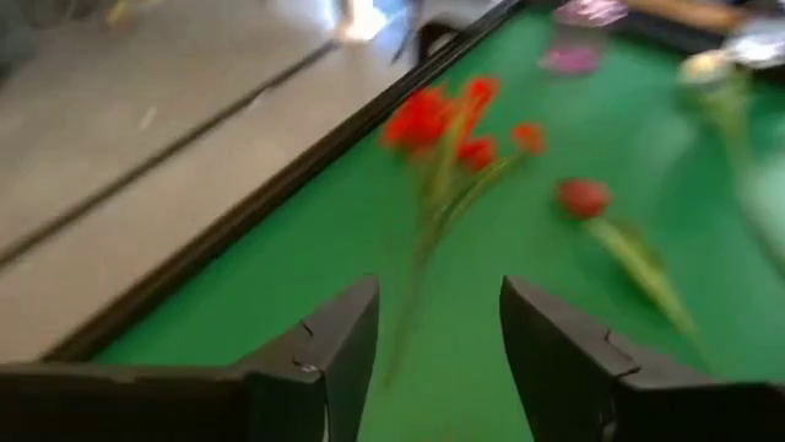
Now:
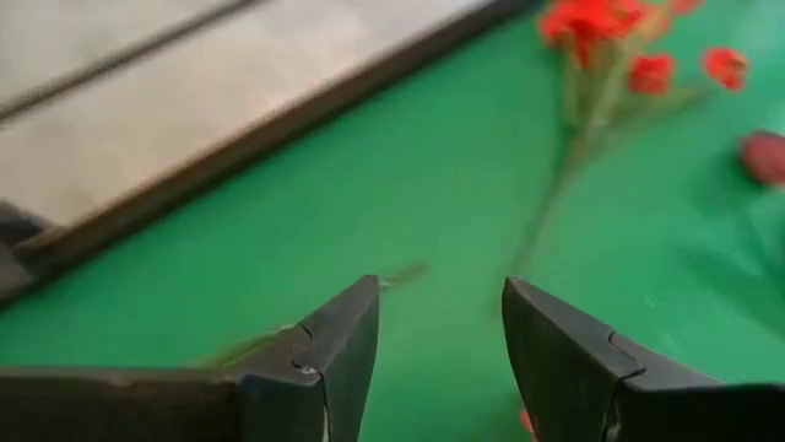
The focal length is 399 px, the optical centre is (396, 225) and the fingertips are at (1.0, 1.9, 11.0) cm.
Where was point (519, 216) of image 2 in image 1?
[397, 293]
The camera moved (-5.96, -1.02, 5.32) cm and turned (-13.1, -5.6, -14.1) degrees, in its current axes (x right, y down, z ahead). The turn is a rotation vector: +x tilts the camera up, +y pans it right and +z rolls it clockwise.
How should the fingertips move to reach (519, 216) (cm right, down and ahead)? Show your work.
In image 1: (397, 293)
Lens distortion: small
With the camera's turn undone = (397, 293) rotated by (13.1, 5.6, 14.1) degrees = (430, 205)
Disparity in x = 430 - 519 = -89 px
Pixels from centre = 430 - 396 = 34 px
Depth = (focal length * move right - pixels from centre * move ahead) / disparity = (399 * (-5.96) - 34 * 5.32) / (-89) = (-2378.04 - 180.88) / (-89) = -2558.92 / (-89) = 28.8 cm
Right of the camera = (x - centre x) * depth / focal length = (519 - 396) * 28.8 / 399 = 8.9 cm
Down from the camera = (y - centre y) * depth / focal length = (216 - 225) * 28.8 / 399 = -0.6 cm
Offset = (right, down, depth) - fingertips = (8.9, -0.6, 28.8) - (1.0, 1.9, 11.0) = (7.9, -2.5, 17.8) cm
Between the fingers? no
